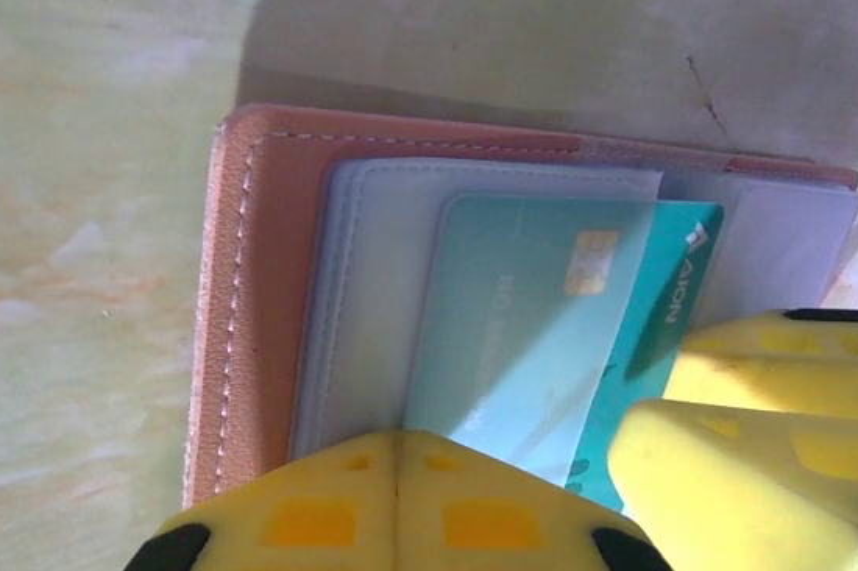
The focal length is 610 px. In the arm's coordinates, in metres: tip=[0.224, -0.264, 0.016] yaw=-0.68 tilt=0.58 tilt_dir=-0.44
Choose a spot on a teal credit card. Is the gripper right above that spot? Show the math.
Teal credit card: at (526, 375)
Where the gripper would land: (397, 425)
Error right in the picture: about 0.022 m
Error up in the picture: about 0.005 m
Picture right, in the arm's axes = (cos(yaw), sin(yaw)) = (cos(-0.68), sin(-0.68)) = (0.778, -0.629)
Picture up, in the arm's axes = (-sin(yaw), cos(yaw)) = (0.629, 0.778)
Move = error right * picture right + error up * picture up = 0.022 * (0.778, -0.629) + 0.005 * (0.629, 0.778) = (0.020, -0.010) m
Goal = tip + move = (0.224, -0.264) + (0.020, -0.010) = (0.244, -0.274) m
Length of the move = sqrt(0.020^2 + (-0.010)^2) = 0.022 m
Lined up (within 0.02 m)? 0.022 >= 0.02, so no
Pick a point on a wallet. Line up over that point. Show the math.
Wallet: at (273, 159)
Where the gripper would land: (397, 425)
Error right in the picture: about -0.017 m
Error up in the picture: about 0.045 m
Picture right, in the arm's axes = (cos(yaw), sin(yaw)) = (cos(-0.68), sin(-0.68)) = (0.778, -0.629)
Picture up, in the arm's axes = (-sin(yaw), cos(yaw)) = (0.629, 0.778)
Move = error right * picture right + error up * picture up = -0.017 * (0.778, -0.629) + 0.045 * (0.629, 0.778) = (0.015, 0.046) m
Goal = tip + move = (0.224, -0.264) + (0.015, 0.046) = (0.239, -0.218) m
Length of the move = sqrt(0.015^2 + 0.046^2) = 0.048 m
Lined up before moving (within 0.02 m)? 0.048 >= 0.02, so no
